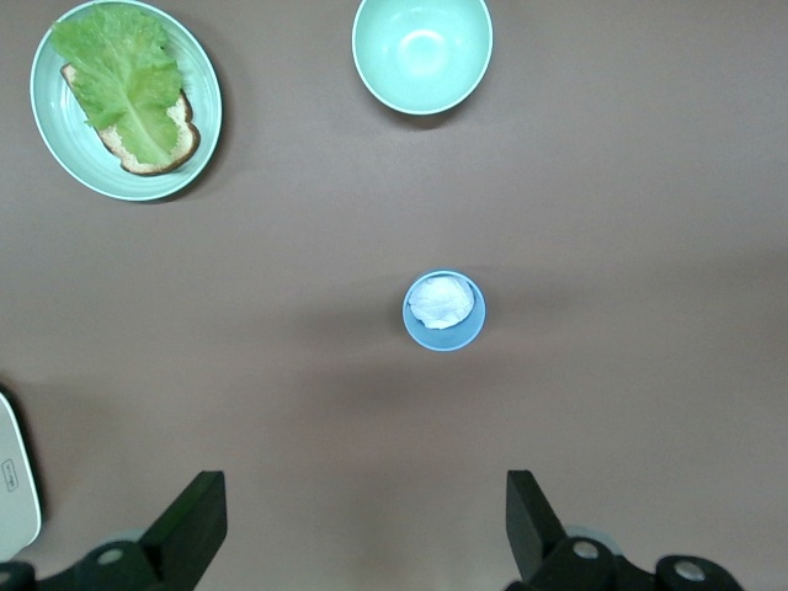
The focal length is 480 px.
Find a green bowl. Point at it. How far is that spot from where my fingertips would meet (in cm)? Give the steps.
Where the fingertips would meet: pixel (367, 481), depth: about 16.4 cm
Green bowl: pixel (422, 52), depth: about 49.8 cm
Ahead = object depth - fingertip depth = 49.8 - 16.4 = 33.4 cm
Right of the fingertips: about 3.7 cm
Down from the fingertips: about -32.3 cm
Straight-line distance = sqrt(ahead^2 + right^2 + down^2) = sqrt(33.4^2 + 3.7^2 + (-32.3)^2) = 46.6 cm
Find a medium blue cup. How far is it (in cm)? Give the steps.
Location: (438, 339)
Edges: (414, 281), (472, 339)
Span in pixels = sqrt((472 - 414)^2 + (339 - 281)^2) = 82 px
Physical span: about 9.2 cm
Distance = focal length * physical span / span in pixels = 480 * 9.2 / 82 = 53.9 cm
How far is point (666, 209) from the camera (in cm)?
53.3
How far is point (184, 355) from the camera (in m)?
0.579
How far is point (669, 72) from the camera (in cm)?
50.2
